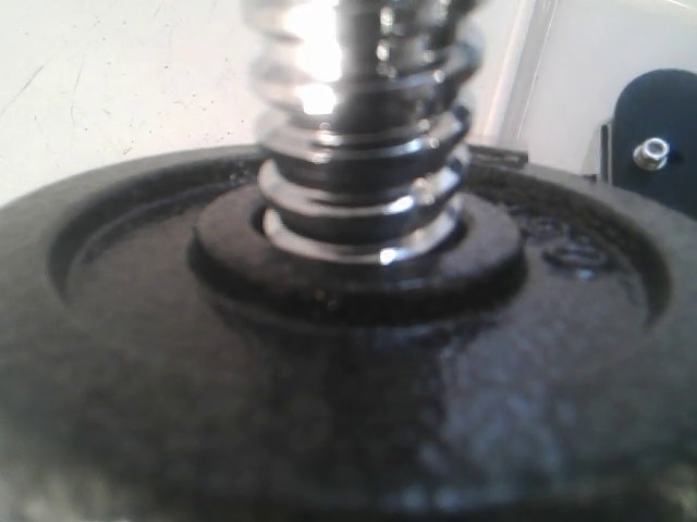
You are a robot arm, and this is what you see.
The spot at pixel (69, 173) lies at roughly 25.1 centimetres from the camera.
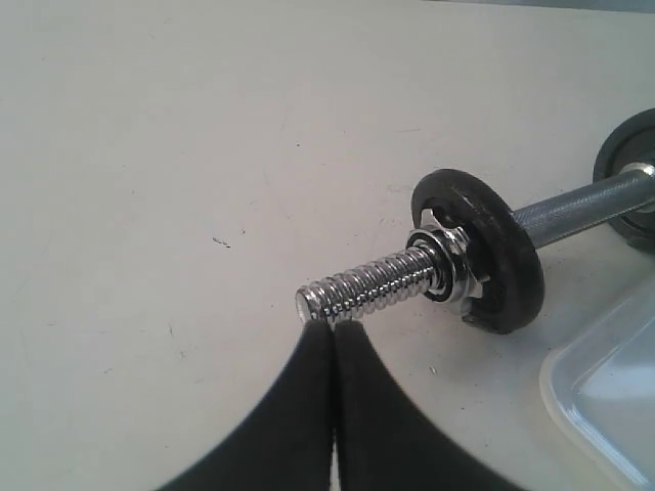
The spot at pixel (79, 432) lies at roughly 22.0 centimetres from the camera.
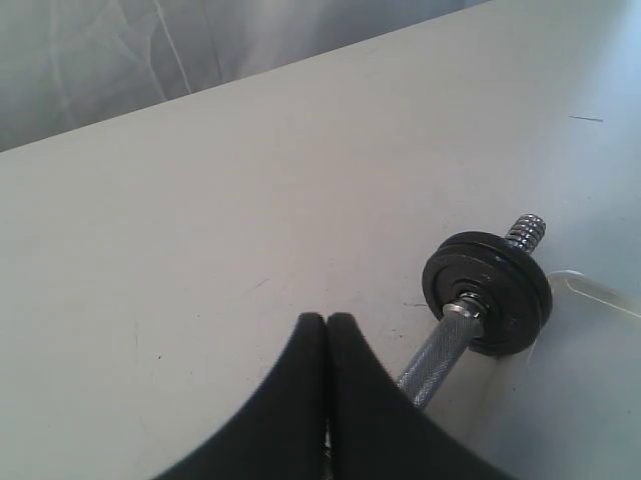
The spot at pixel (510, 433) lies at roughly 34.3 centimetres from the camera.
